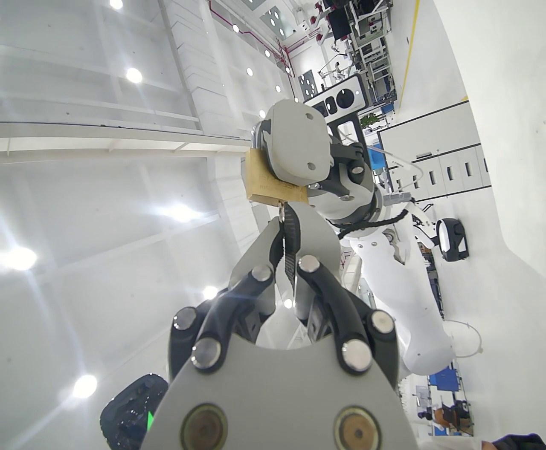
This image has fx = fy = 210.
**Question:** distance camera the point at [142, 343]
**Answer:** 10.4 ft

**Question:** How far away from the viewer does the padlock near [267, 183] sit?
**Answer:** 0.4 ft

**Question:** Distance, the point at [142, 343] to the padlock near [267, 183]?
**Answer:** 14.3 ft

